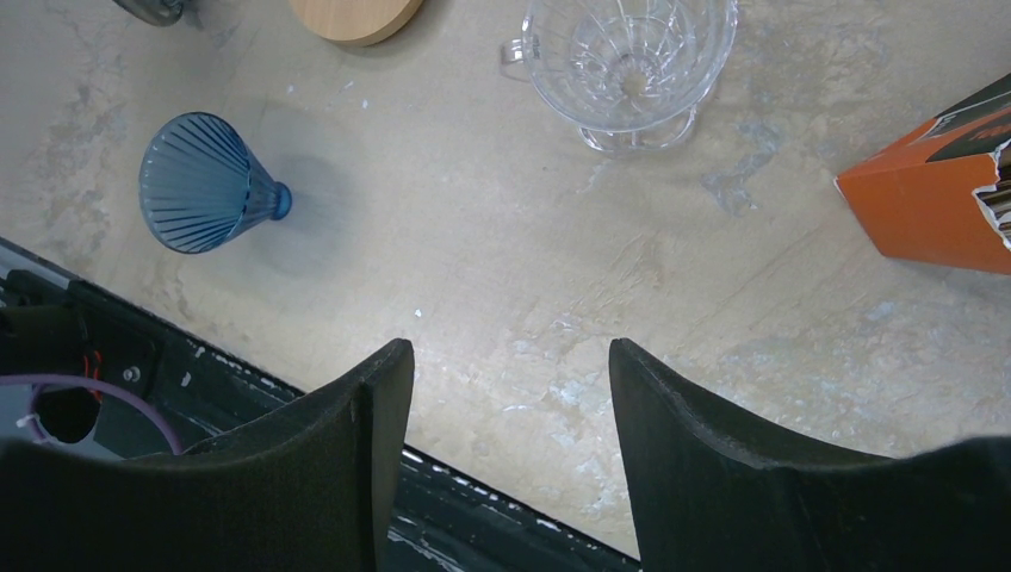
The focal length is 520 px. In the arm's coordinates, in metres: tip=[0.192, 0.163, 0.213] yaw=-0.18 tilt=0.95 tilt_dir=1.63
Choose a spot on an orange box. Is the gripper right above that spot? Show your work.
Orange box: at (928, 191)
Where the gripper would land: (608, 321)
Error right in the image ~ 0.146 m
Error up in the image ~ 0.059 m
Image right, in the arm's axes = (cos(yaw), sin(yaw)) = (cos(-0.18), sin(-0.18)) = (0.984, -0.179)
Image up, in the arm's axes = (-sin(yaw), cos(yaw)) = (0.179, 0.984)
Move = error right * image right + error up * image up = 0.146 * (0.984, -0.179) + 0.059 * (0.179, 0.984) = (0.154, 0.032) m
New position = tip + move = (0.192, 0.163) + (0.154, 0.032) = (0.346, 0.195) m
Length of the move = sqrt(0.154**2 + 0.032**2) = 0.157 m
Lined up (within 0.02 m)? 0.157 >= 0.02, so no
